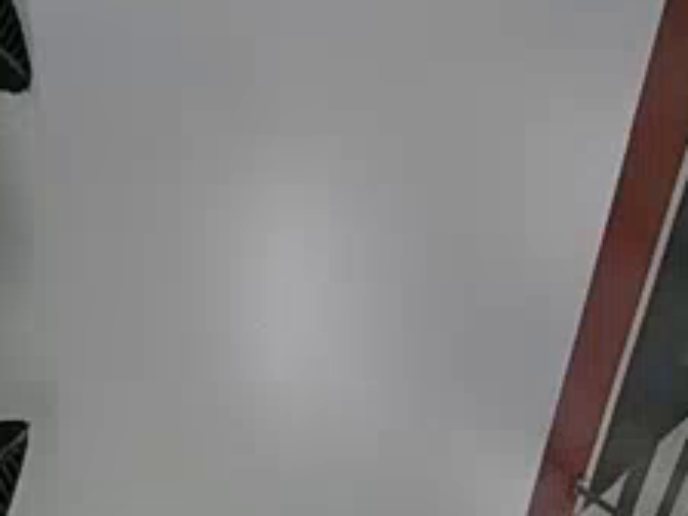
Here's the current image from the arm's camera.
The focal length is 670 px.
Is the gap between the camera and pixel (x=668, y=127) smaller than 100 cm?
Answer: no
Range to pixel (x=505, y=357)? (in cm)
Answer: ~45 cm
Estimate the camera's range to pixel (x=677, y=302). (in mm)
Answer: ~3316 mm
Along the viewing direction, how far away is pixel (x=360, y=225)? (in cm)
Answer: ~31 cm
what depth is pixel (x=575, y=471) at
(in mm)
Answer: ~3248 mm
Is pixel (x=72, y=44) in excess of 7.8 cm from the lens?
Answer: yes
